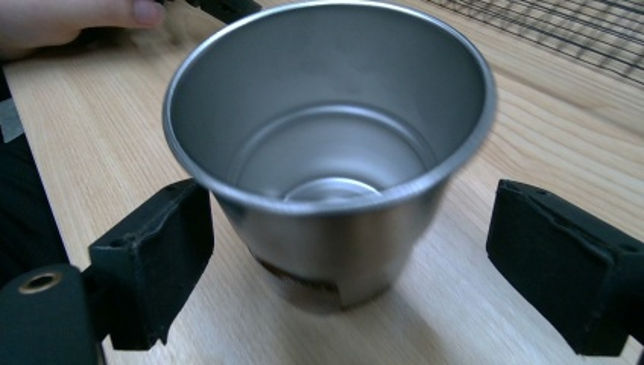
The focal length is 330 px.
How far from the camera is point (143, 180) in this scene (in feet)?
0.574

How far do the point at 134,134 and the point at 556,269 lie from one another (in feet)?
0.693

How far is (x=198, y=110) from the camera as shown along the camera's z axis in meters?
0.100

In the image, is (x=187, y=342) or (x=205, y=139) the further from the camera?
(x=187, y=342)

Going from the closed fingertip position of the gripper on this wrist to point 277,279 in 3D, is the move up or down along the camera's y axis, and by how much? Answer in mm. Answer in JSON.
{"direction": "down", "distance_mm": 34}

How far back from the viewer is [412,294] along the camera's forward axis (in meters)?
0.130

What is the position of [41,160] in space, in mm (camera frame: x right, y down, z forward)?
(-161, -13, 188)

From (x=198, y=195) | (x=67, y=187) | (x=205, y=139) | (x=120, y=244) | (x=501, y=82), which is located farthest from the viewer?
(x=501, y=82)

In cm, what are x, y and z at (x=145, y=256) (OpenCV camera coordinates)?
(-3.3, 1.4, 6.1)

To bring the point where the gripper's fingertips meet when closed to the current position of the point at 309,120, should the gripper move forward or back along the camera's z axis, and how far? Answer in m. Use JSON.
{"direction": "forward", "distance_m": 0.020}

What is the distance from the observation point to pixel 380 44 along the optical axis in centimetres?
11.0

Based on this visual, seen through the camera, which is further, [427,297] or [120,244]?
[427,297]

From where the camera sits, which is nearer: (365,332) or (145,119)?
(365,332)

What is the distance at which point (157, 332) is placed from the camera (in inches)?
2.56

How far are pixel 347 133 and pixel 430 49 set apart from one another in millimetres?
47

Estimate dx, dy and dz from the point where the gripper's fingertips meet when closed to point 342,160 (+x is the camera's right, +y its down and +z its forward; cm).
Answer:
(0.0, -1.6, 3.2)

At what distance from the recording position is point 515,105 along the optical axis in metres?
0.189

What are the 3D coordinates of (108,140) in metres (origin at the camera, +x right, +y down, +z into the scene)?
(-0.127, -0.025, 0.195)

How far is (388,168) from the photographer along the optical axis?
0.137m

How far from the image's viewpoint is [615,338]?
6.1 centimetres

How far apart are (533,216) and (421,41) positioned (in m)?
0.061

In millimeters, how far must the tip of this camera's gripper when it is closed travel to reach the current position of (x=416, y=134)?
36

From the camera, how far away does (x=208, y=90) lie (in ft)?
0.338

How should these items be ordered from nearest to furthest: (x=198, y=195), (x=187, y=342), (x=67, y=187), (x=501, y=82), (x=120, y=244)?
(x=120, y=244) < (x=198, y=195) < (x=187, y=342) < (x=67, y=187) < (x=501, y=82)

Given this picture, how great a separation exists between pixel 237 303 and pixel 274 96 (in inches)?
3.25

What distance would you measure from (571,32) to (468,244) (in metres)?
0.188

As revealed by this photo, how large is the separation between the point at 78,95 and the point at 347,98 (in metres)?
0.203
